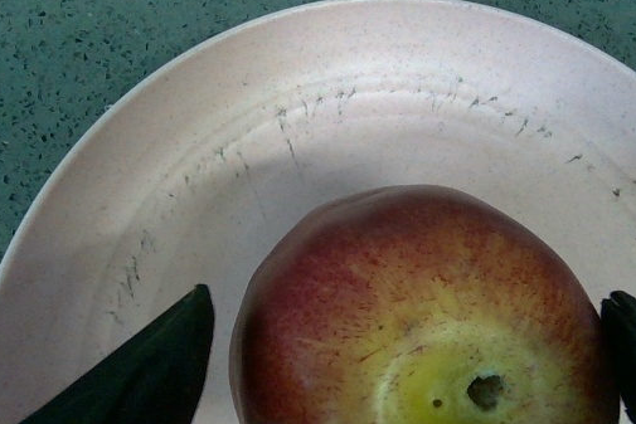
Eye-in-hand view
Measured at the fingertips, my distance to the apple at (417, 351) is 0.9 in.
